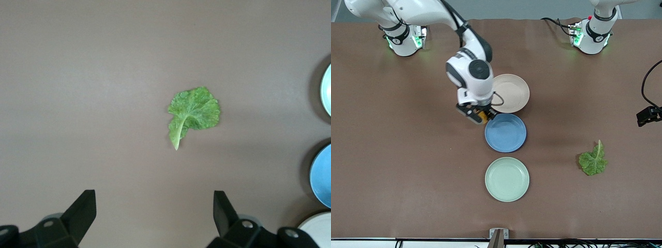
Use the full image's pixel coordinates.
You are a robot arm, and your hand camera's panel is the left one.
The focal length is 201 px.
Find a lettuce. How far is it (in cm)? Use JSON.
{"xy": [194, 111], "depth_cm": 51.2}
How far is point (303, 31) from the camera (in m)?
0.487
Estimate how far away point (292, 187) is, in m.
0.537
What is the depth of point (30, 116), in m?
0.555
